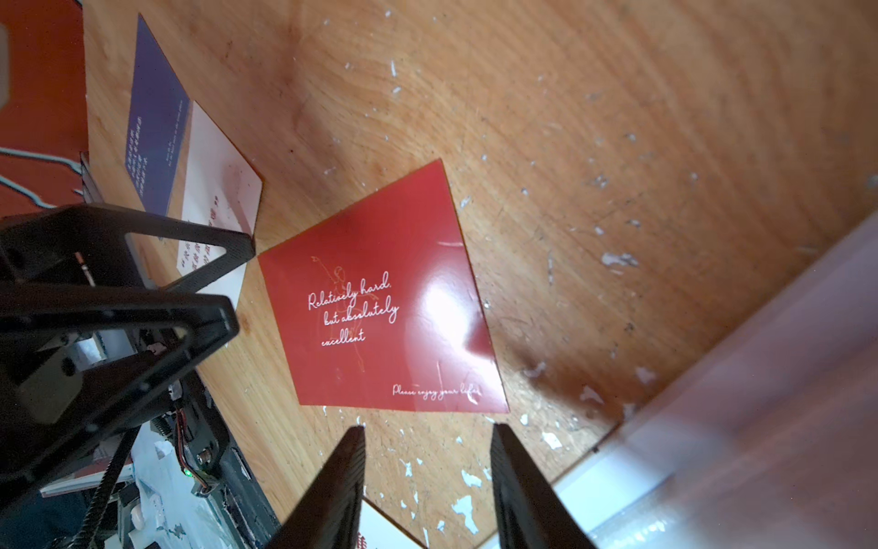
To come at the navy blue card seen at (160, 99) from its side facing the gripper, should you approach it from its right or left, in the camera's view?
right
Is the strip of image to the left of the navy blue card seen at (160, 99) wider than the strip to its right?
no
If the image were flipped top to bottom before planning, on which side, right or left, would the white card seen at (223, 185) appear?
left
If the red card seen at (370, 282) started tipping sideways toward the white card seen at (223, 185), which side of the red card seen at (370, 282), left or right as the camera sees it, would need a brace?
left
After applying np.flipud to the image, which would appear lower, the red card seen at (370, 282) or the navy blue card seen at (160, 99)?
the navy blue card
